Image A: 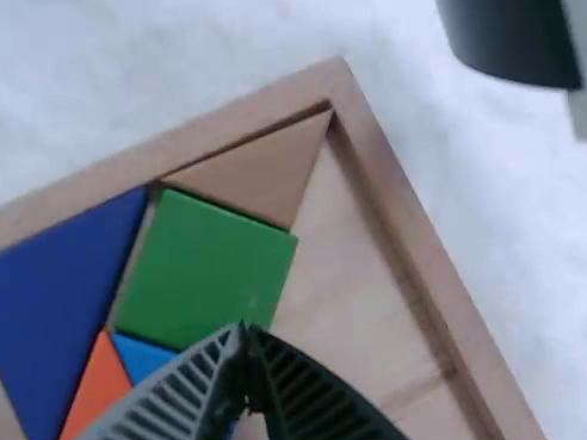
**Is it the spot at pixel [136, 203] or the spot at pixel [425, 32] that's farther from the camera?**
The spot at pixel [425, 32] is further.

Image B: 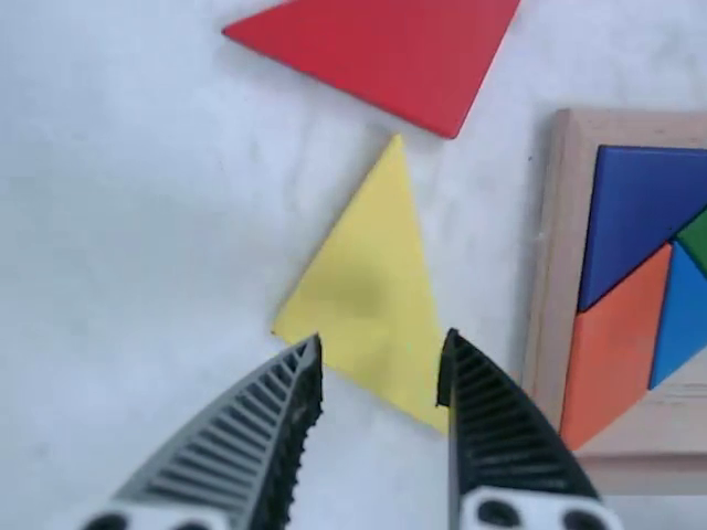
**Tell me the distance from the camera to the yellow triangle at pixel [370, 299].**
It's 0.155 m away.

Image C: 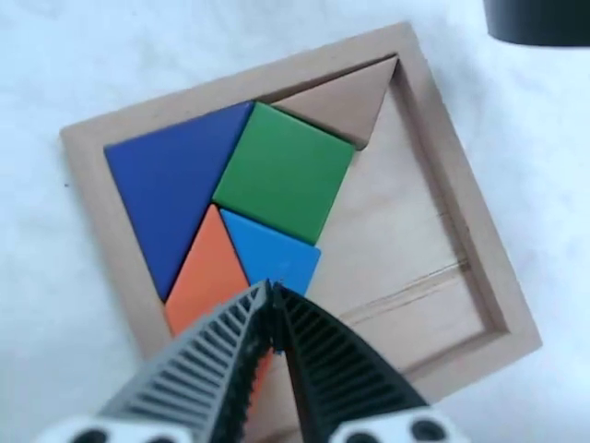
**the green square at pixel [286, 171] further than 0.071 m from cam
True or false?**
True

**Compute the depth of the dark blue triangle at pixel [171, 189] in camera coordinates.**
Around 0.132 m.

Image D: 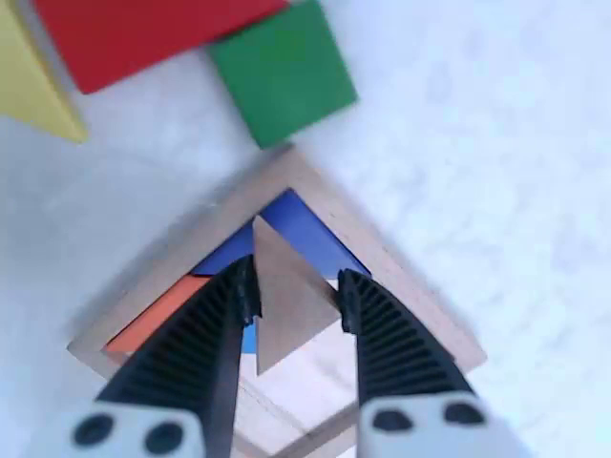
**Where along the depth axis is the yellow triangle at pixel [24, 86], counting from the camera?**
Somewhere near 0.131 m.

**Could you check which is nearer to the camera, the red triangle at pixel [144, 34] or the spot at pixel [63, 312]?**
The red triangle at pixel [144, 34] is closer to the camera.

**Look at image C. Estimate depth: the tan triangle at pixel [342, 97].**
0.144 m.

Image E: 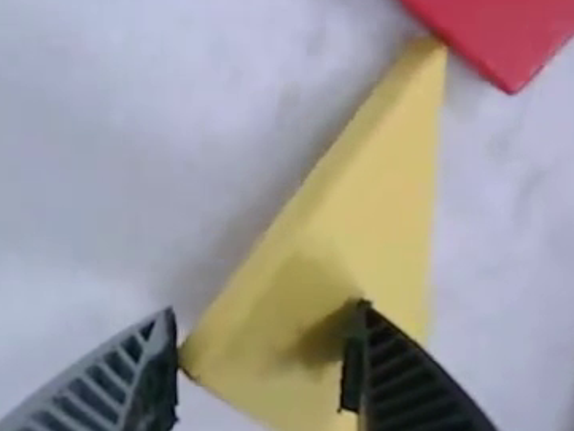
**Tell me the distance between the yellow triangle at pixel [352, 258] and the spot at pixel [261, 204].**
I get 0.022 m.

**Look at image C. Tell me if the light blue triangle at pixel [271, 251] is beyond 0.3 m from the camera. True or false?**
False

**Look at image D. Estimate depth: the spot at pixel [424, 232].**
0.157 m or so.

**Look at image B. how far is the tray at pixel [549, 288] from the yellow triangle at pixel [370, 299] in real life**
Just about 0.054 m.

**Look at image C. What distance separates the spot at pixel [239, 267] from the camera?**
It's roughly 0.133 m from the lens.

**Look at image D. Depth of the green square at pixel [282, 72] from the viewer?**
The green square at pixel [282, 72] sits about 0.131 m away.

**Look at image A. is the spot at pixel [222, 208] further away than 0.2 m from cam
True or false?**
False

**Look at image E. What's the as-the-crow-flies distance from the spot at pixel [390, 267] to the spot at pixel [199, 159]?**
Best guess: 0.039 m.

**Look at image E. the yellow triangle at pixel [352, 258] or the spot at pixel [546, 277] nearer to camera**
The yellow triangle at pixel [352, 258] is nearer the lens.

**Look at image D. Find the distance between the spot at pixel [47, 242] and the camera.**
0.158 m.

